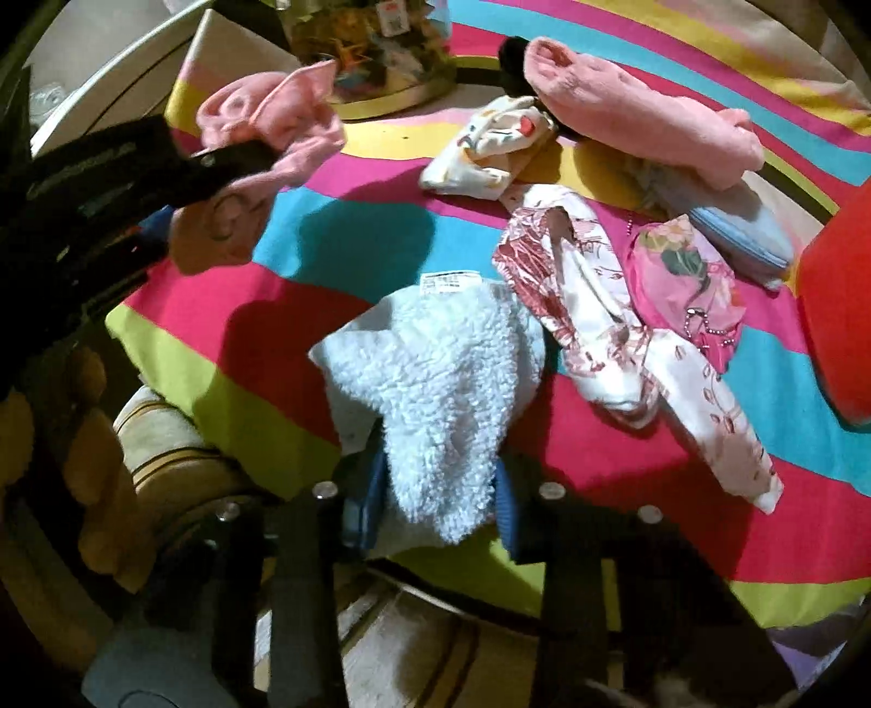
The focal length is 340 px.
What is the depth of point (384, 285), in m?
0.155
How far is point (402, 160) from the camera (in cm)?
19.1
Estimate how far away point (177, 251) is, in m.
0.103
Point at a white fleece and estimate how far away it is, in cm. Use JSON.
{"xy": [446, 367], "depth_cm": 9.9}
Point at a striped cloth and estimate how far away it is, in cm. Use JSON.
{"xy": [222, 340], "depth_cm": 15.9}
